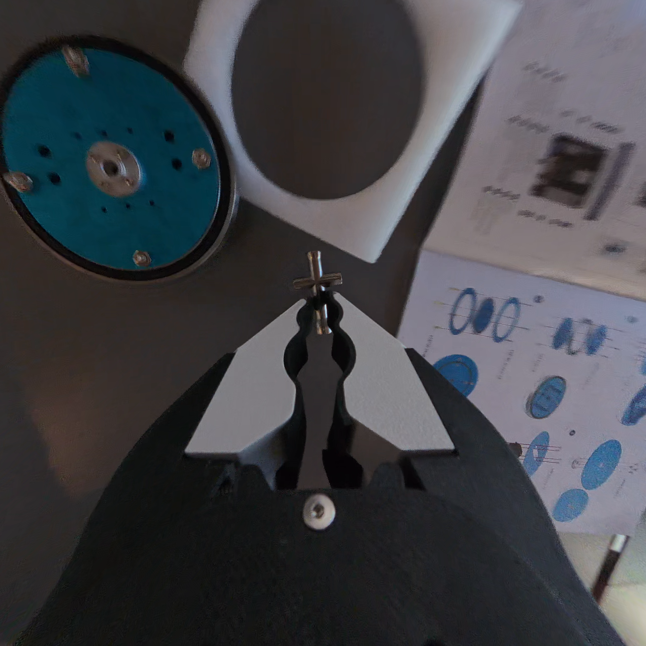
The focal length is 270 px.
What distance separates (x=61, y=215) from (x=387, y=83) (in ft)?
0.534

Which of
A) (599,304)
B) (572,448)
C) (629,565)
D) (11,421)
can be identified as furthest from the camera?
(629,565)

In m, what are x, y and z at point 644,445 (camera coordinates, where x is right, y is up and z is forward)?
(0.275, -0.105, 0.232)

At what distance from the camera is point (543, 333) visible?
0.623ft

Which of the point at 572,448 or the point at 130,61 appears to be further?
the point at 572,448

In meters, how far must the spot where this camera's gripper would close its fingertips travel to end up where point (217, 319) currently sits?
0.062

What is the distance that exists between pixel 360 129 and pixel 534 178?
99 millimetres

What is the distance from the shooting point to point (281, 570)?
43mm

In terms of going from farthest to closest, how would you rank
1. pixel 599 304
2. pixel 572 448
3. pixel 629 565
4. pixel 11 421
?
pixel 629 565, pixel 572 448, pixel 599 304, pixel 11 421

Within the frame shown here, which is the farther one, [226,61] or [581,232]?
[581,232]

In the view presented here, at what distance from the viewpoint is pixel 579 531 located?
0.250m

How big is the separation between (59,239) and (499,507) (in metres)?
0.178

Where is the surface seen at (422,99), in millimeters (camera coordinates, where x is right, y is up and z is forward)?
(52, 115, 140)

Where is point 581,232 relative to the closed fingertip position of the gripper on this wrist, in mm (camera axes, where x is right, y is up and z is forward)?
(156, 41, 9)

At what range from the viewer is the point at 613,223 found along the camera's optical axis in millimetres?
161

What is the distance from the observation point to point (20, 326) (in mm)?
147

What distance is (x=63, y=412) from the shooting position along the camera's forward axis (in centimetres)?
16.2

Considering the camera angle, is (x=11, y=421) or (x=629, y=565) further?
(x=629, y=565)

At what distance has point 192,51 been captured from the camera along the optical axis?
0.117 metres

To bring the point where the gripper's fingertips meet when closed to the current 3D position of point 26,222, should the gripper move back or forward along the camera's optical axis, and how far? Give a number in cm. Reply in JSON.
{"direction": "back", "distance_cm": 3.8}

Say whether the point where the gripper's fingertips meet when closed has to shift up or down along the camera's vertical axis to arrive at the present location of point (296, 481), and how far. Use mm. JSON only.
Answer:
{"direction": "down", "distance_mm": 128}

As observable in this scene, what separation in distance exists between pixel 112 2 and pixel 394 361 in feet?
0.626

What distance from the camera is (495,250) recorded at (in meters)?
0.167

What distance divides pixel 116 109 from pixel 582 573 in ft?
1.634

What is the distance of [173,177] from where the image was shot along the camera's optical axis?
11.5cm

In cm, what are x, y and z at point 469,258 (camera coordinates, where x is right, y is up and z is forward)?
(9.1, 4.0, 16.9)

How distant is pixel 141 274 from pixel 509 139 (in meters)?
0.196
